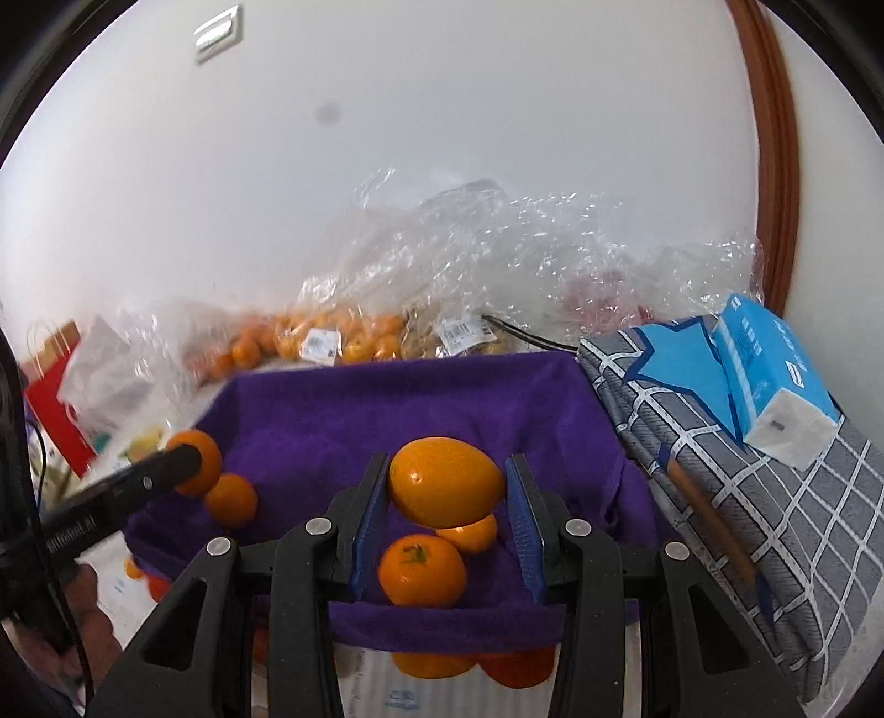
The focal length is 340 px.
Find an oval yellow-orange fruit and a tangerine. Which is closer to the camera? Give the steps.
Oval yellow-orange fruit: at (443, 482), depth ≈ 10.3 cm
Tangerine: at (421, 571), depth ≈ 13.7 cm
Comparison: 10.3 < 13.7
Closer: oval yellow-orange fruit
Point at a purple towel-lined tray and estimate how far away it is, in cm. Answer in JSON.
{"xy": [302, 434], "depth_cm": 27.2}
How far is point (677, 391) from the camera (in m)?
0.21
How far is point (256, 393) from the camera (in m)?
0.29
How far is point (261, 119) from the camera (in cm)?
30.6
